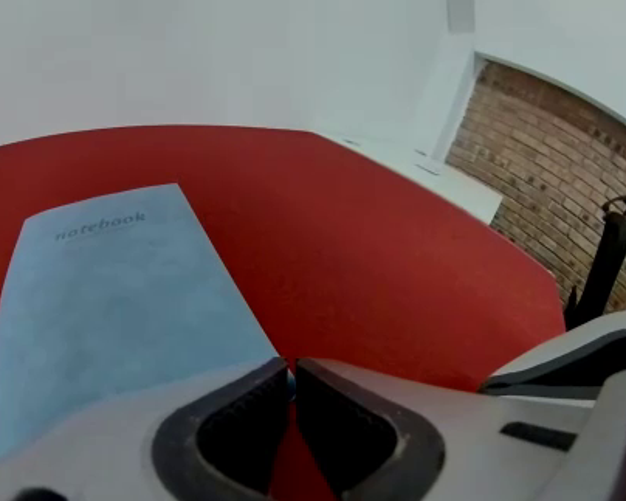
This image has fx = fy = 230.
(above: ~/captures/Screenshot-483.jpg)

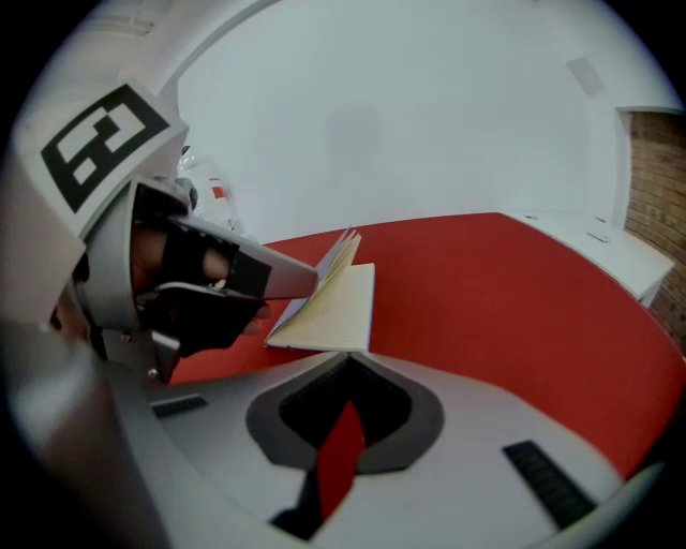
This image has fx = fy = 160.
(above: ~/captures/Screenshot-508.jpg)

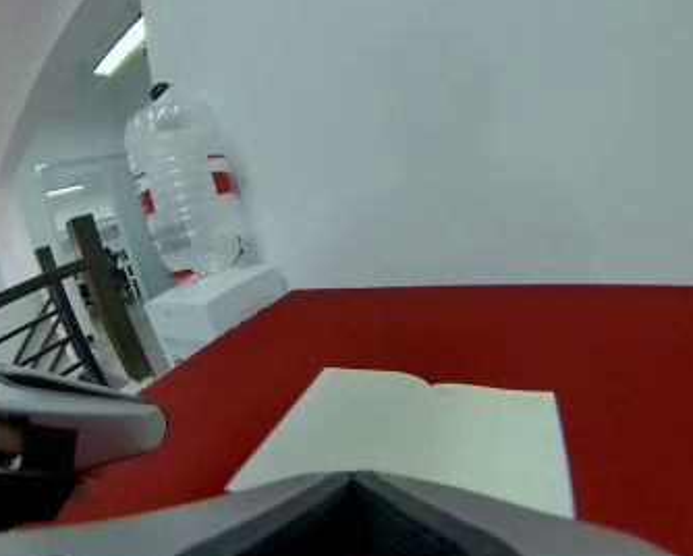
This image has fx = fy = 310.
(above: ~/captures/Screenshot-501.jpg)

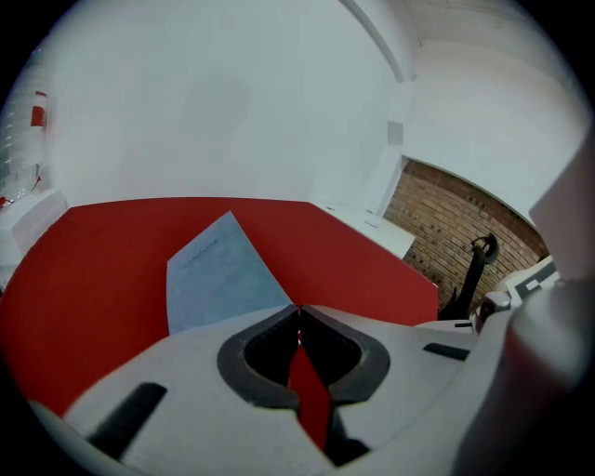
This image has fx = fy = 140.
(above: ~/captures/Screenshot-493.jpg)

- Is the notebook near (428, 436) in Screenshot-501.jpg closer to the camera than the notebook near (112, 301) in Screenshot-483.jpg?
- nope
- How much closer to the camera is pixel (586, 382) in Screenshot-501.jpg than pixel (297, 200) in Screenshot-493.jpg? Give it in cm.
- 50.2 cm
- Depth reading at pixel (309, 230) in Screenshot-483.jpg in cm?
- 23.9 cm
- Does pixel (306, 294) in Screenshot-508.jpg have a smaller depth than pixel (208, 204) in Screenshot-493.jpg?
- yep
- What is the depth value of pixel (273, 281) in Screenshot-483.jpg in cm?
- 16.9 cm
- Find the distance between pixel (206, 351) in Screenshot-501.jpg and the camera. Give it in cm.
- 61.7 cm
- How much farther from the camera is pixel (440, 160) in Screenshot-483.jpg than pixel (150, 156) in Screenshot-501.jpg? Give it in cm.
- 63.4 cm
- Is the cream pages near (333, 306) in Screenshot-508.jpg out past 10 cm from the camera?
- yep
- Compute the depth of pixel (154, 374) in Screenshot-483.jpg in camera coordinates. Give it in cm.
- 9.9 cm
